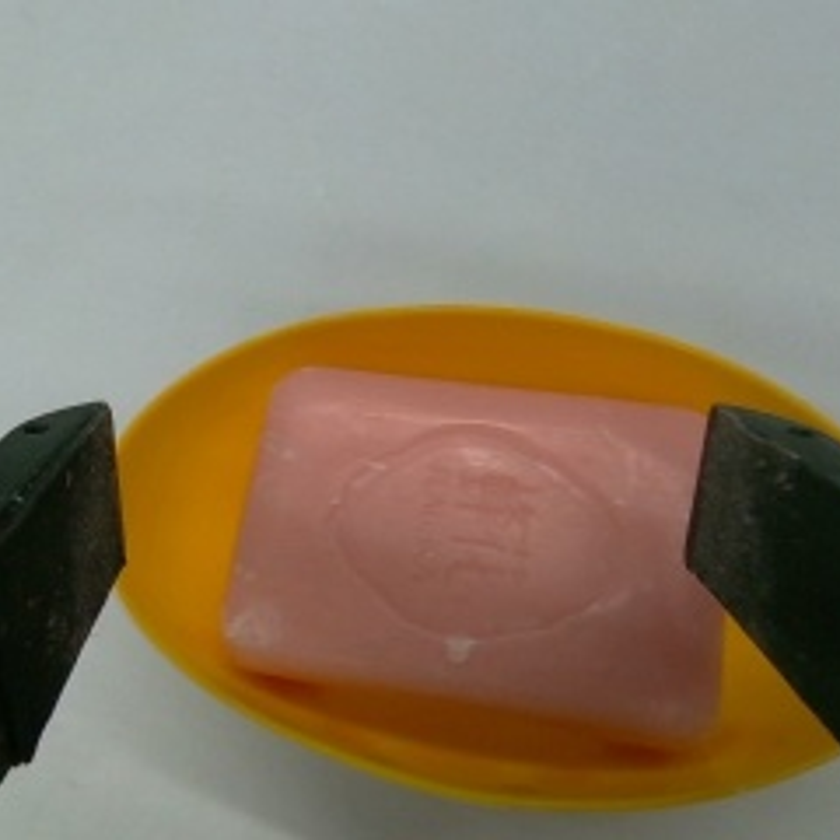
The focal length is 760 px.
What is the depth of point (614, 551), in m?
0.113
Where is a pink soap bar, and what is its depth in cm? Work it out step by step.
Location: (460, 551)
Endpoints: (464, 697), (517, 390)
Size in the image = √((517 − 464)² + (697 − 390)²) = 312 px
Real size ≈ 4.8 cm
Depth = focal length × real size ÷ size in the image = 760 × 4.8 ÷ 312 = 11.7 cm
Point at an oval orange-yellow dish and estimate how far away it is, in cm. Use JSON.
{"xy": [474, 754], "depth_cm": 11.4}
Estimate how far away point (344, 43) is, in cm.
22.8
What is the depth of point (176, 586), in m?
0.129
